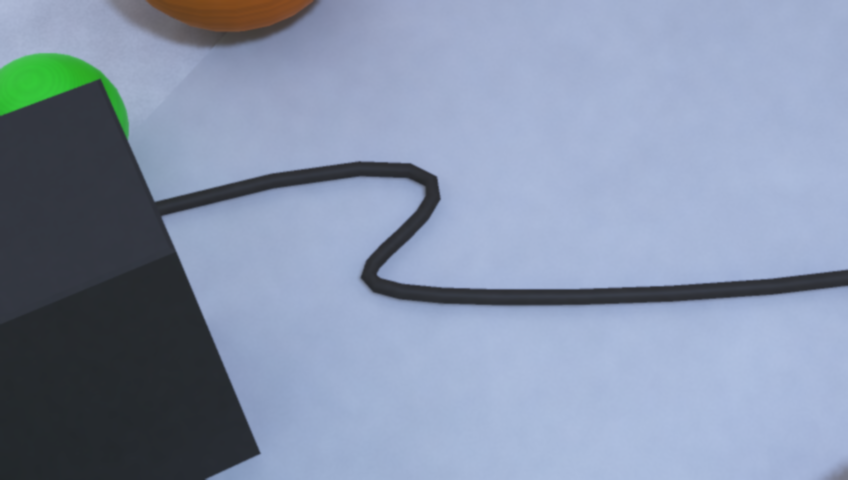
Operator: farther from camera: the surface at 833,199 or the surface at 122,334?
Robot: the surface at 833,199
Operator: With the surface at 94,206 as zero, what's the depth of the surface at 216,2?
Robot: about 11.4 cm
Operator: Is the surface at 169,326 farther from the camera than the surface at 190,440?
Robot: no
Operator: From this vantage point, how far off is the surface at 0,149?
Robot: about 19.5 cm
